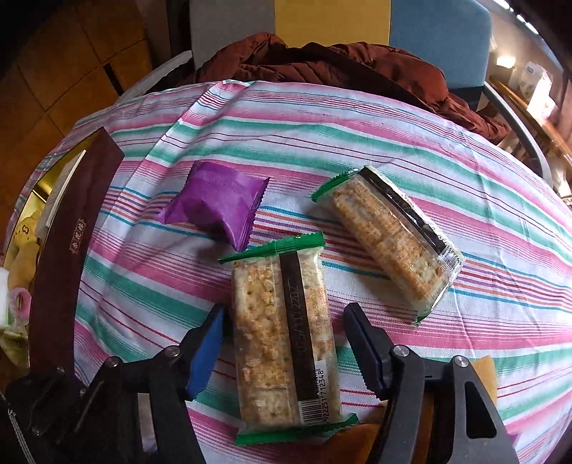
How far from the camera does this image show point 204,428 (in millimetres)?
89

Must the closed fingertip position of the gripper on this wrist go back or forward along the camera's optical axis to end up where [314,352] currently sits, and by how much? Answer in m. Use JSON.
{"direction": "back", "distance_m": 0.038}

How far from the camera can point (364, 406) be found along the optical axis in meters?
0.09

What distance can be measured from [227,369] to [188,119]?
262 millimetres

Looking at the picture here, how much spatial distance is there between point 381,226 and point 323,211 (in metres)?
0.04

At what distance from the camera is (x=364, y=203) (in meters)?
0.12

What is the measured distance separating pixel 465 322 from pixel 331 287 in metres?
0.10

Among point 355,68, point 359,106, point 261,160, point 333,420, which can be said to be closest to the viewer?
point 333,420

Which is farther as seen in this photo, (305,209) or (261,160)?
(261,160)

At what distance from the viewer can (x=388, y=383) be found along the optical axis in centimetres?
6.1

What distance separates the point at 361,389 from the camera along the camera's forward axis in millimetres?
97

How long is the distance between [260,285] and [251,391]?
5.2cm

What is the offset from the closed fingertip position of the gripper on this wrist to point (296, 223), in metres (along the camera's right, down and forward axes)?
(0.006, -0.053, 0.012)

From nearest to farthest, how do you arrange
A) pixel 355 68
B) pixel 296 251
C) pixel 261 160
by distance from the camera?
1. pixel 296 251
2. pixel 261 160
3. pixel 355 68

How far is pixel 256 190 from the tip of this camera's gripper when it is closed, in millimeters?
77

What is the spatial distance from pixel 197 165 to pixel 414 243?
14.5 cm

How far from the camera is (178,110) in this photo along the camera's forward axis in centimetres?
22.6

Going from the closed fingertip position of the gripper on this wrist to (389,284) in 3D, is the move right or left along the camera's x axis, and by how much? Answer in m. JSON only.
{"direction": "right", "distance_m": 0.062}

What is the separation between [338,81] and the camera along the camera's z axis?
27.4cm

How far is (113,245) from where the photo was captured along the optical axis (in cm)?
15.4

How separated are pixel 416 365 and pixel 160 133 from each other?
1.007ft

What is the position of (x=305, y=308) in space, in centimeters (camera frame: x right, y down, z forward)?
(0.9, 2.7, 9.9)

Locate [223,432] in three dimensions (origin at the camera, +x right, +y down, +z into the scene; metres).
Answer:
(-0.035, 0.103, 0.089)

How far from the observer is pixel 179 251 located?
0.448 feet

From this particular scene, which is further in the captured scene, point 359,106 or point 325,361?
point 359,106

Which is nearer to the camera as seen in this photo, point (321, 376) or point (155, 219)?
point (321, 376)

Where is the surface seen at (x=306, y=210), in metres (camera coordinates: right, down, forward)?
(0.014, -0.027, 0.145)
